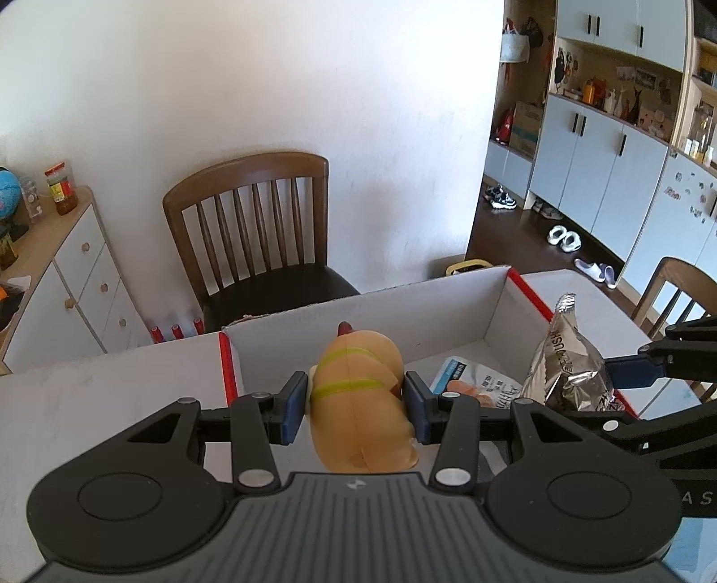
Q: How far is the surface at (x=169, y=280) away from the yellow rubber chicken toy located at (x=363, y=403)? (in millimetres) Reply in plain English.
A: distance from the surface at (x=169, y=280) to the yellow rubber chicken toy located at (x=363, y=403) is roughly 1055 millimetres
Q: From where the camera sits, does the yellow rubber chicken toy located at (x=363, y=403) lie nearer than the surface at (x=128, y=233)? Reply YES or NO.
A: YES
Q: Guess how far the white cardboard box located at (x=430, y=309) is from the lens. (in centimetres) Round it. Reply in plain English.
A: The camera is separated from the white cardboard box located at (x=430, y=309) by 31 centimetres.
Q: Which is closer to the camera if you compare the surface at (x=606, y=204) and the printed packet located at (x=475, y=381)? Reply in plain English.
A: Of the surface at (x=606, y=204) and the printed packet located at (x=475, y=381), the camera is closer to the printed packet located at (x=475, y=381).
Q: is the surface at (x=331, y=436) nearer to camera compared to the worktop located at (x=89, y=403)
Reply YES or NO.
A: YES
